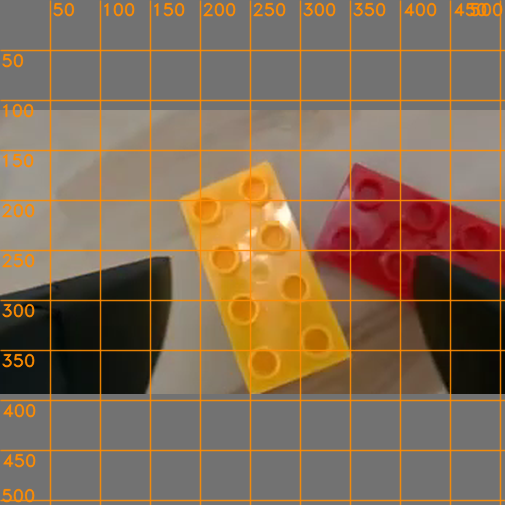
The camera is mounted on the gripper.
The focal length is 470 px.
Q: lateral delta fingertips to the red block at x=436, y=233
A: Around 46 mm right.
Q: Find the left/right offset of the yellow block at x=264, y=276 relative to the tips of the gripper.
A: For the yellow block at x=264, y=276: 6 mm left.
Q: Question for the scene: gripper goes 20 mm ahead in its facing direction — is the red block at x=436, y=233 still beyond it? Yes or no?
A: yes
